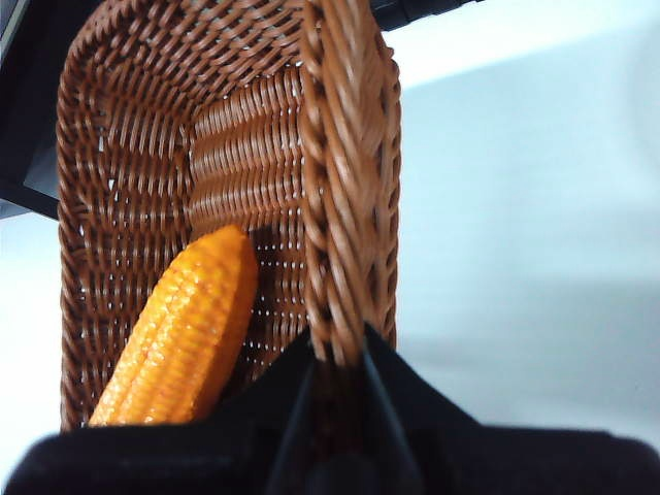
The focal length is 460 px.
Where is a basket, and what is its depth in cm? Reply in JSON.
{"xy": [209, 113], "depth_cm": 24.7}
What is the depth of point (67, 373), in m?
0.22
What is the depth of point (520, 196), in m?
0.30
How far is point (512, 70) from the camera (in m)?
0.34
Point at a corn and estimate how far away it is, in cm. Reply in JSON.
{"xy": [177, 360], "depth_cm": 18.5}
